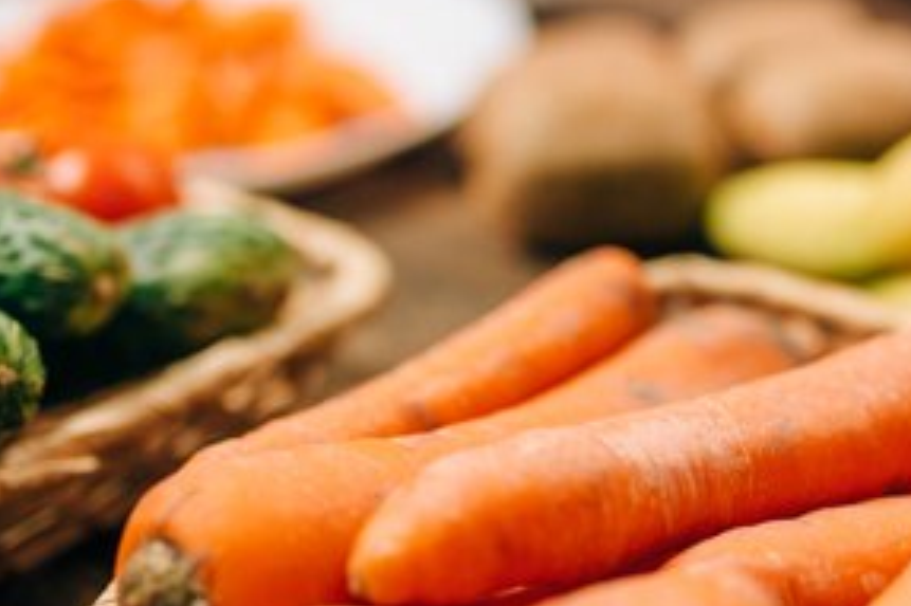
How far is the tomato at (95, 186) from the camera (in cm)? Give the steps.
Opposite edges: (31, 176), (179, 176)
Physical span ≈ 3.9 cm
Apparent span = 179 - 31 = 148 px
Focal length ≈ 2960 px
Distance = focal length × physical span / apparent span = 2960 × 3.9 / 148 = 78.0 cm
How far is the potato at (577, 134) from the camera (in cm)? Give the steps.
Opposite edges: (459, 132), (724, 134)
Physical span ≈ 7.6 cm
Apparent span = √((724 - 459)² + (134 - 132)²) = 265 px
Distance = focal length × physical span / apparent span = 2960 × 7.6 / 265 = 84.9 cm
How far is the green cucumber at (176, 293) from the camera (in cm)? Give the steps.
Opposite edges: (47, 361), (304, 260)
Physical span ≈ 6.9 cm
Apparent span = √((304 - 47)² + (361 - 260)²) = 276 px
Distance = focal length × physical span / apparent span = 2960 × 6.9 / 276 = 74.0 cm
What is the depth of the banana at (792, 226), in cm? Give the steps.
Opposite edges: (704, 218), (868, 218)
Physical span ≈ 4.6 cm
Apparent span = 868 - 704 = 164 px
Distance = focal length × physical span / apparent span = 2960 × 4.6 / 164 = 83.0 cm
